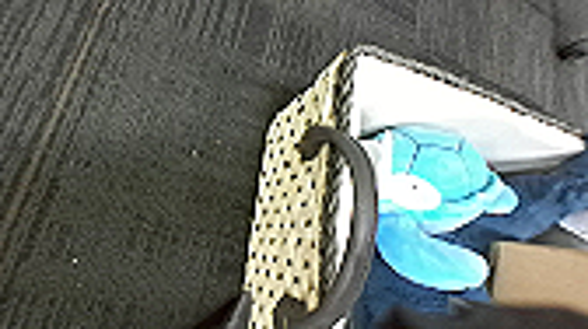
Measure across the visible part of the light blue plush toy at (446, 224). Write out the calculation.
Actual size ≈ 15.4 cm
Edges: (436, 126), (454, 290)
Size in pixels = √((454 - 436)² + (290 - 126)²) = 165 px
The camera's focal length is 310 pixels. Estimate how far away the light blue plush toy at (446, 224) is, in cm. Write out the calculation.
Depth = focal length · actual size / size in pixels = 310 · 15.4 / 165 = 28.9 cm
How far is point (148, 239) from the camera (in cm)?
31.0
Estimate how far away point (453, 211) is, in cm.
28.1
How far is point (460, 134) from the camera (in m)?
0.336
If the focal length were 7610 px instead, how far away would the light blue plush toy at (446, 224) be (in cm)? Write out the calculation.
Depth = focal length · actual size / size in pixels = 7610 · 15.4 / 165 = 710.3 cm
